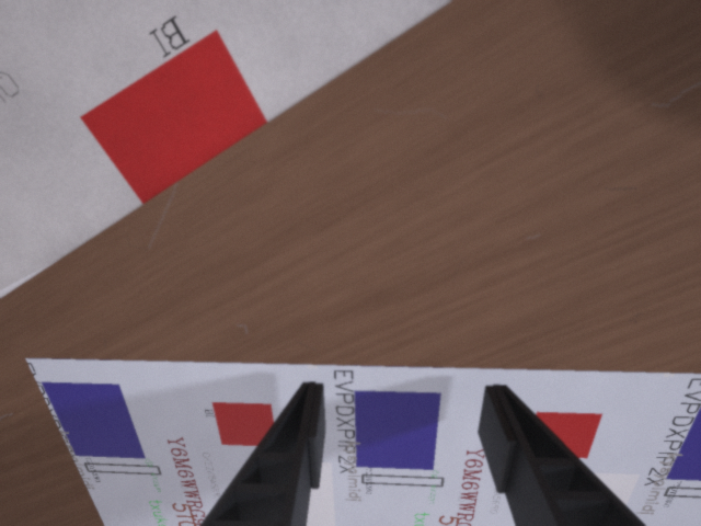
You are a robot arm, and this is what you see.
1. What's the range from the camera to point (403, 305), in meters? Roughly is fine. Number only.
0.10
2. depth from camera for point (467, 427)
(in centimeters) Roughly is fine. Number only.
11
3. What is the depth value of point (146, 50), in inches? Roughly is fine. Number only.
3
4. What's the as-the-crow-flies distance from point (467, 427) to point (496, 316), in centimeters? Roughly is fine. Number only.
4
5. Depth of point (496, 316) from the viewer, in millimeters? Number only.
98
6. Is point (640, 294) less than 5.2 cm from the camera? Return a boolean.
False
